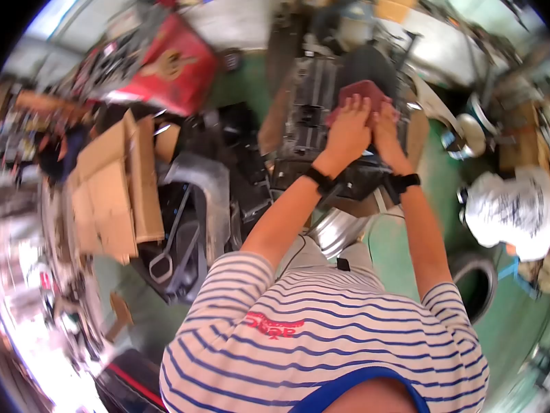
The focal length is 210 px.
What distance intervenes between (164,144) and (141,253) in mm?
795

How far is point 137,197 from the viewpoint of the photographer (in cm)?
101.7

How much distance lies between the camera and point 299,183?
374 mm

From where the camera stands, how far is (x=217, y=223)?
1133 millimetres

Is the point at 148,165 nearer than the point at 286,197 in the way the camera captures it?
No

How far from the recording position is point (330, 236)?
0.996m

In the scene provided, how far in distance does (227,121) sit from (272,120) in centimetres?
64.4

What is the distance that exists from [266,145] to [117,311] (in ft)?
6.818

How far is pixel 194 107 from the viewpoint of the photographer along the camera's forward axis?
1.382 meters

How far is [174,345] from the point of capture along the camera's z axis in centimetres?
15.4

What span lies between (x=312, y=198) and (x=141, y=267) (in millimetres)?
1442

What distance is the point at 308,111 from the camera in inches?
21.40

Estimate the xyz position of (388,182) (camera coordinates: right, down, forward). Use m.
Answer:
(0.243, -0.056, 0.408)

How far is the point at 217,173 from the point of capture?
1.131 meters

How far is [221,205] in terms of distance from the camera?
1140mm

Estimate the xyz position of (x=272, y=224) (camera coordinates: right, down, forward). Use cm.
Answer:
(-0.4, 3.1, 36.1)

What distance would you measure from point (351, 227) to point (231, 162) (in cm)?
77.6

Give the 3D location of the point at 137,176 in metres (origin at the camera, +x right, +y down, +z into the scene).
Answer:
(-0.780, -0.183, 1.006)

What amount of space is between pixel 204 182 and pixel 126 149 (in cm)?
56.0
